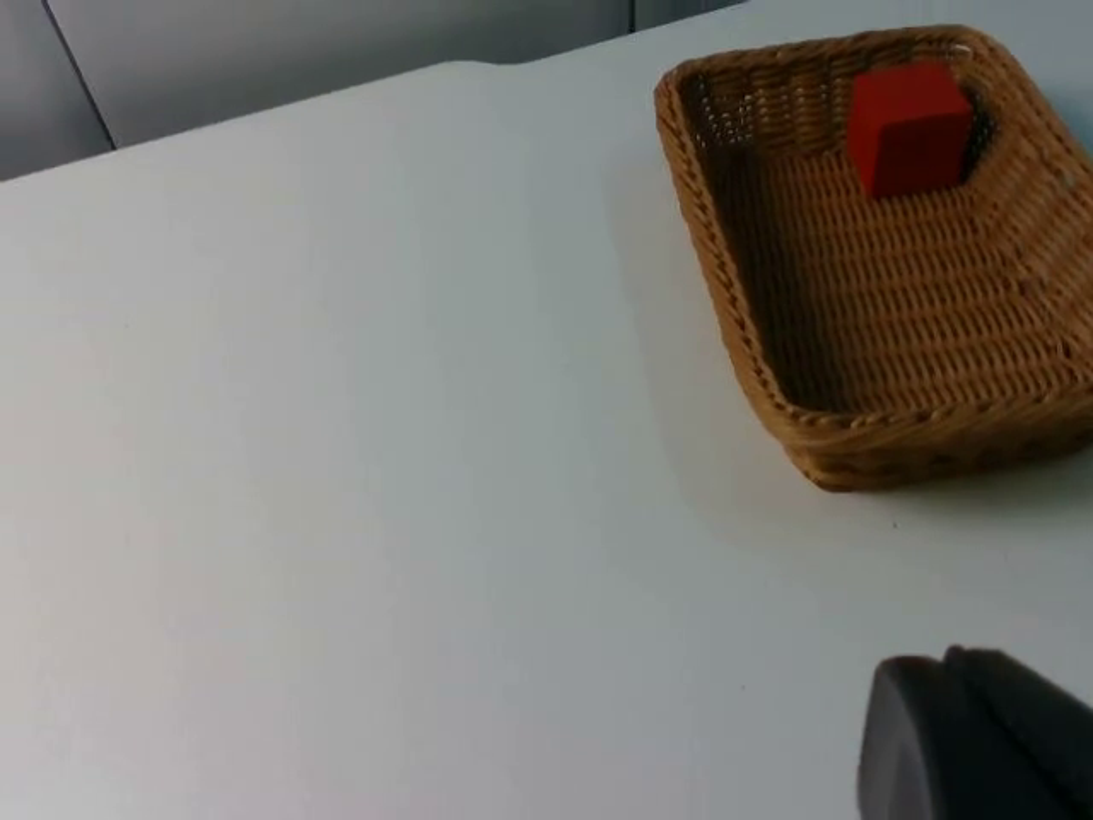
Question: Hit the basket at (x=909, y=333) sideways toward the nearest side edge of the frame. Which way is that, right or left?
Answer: right

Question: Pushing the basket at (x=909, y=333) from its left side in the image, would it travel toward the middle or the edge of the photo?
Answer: the edge

